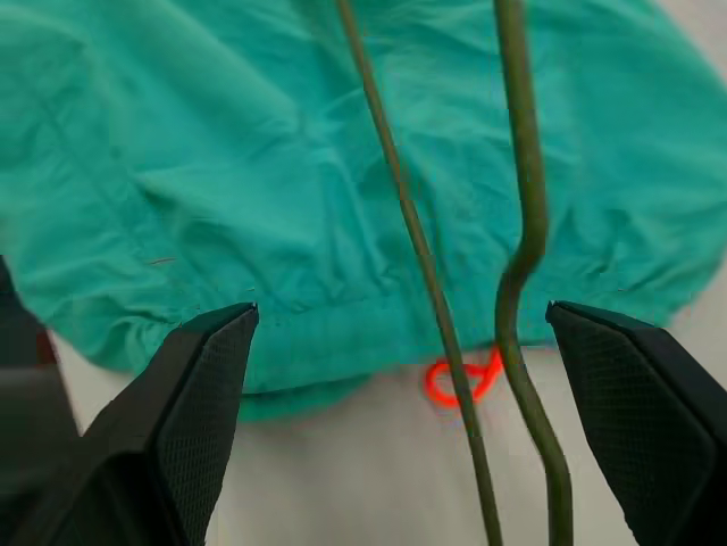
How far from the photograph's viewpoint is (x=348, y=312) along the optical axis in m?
0.165

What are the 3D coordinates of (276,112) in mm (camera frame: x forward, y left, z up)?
(174, 32, 62)

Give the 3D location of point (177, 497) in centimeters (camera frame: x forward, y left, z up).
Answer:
(6.2, 2.5, -3.1)

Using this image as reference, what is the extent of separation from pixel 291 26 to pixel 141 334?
0.143m

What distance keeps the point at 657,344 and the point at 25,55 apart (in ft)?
0.720

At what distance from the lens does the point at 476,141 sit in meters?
0.183

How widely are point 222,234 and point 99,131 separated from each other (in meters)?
0.069

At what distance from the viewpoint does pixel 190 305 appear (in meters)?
0.158

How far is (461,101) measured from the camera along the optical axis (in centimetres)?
19.6

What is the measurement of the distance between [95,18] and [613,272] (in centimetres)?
23.7

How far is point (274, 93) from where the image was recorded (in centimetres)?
17.8

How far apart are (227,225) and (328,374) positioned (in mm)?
63

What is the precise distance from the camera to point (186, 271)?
16.2cm

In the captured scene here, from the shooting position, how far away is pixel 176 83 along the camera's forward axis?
173mm

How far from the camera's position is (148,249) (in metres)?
0.163

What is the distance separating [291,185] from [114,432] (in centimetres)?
12.6

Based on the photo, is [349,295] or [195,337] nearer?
[195,337]

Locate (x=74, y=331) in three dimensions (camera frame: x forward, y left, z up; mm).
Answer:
(160, 102, -21)

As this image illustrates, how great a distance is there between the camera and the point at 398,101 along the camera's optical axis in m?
0.193

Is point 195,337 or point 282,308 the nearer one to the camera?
point 195,337

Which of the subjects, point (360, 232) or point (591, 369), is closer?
point (591, 369)
